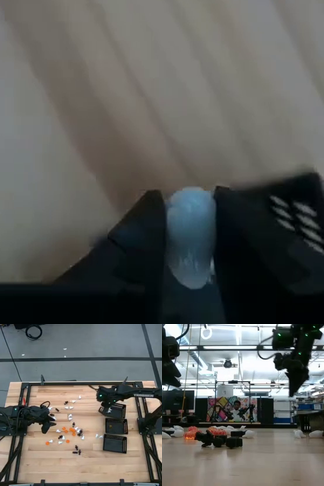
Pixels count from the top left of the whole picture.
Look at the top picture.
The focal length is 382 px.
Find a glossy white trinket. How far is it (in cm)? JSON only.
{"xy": [189, 226], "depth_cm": 9.8}
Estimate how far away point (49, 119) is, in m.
0.22
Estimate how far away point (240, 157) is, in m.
0.23
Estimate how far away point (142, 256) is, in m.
0.07
